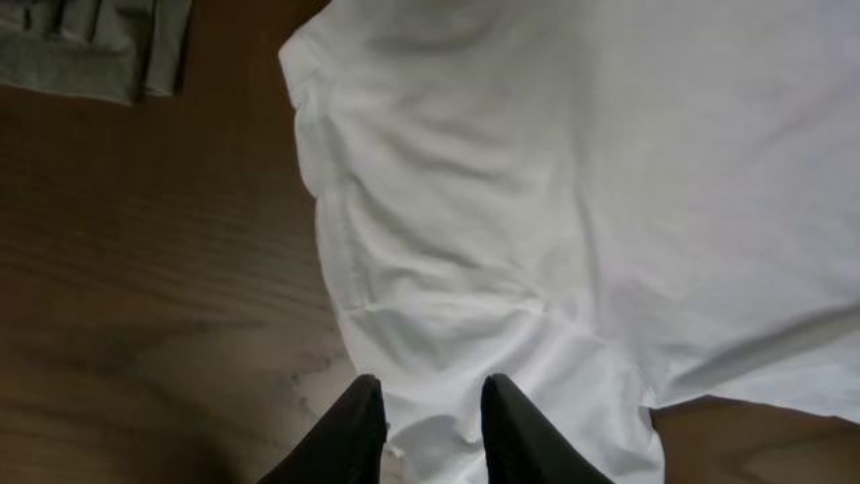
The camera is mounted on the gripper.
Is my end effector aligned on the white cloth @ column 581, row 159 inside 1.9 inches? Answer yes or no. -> no
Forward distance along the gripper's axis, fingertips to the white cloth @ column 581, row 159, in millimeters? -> 165 millimeters from the fingertips.
